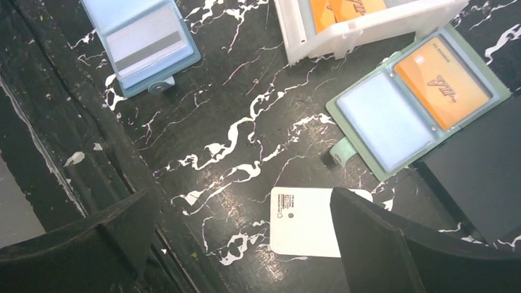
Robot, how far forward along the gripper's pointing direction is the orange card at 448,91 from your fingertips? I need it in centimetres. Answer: 17.0 cm.
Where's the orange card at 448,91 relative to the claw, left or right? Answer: Right.
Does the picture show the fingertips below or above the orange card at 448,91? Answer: Below.
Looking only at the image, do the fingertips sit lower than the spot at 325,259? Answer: No.
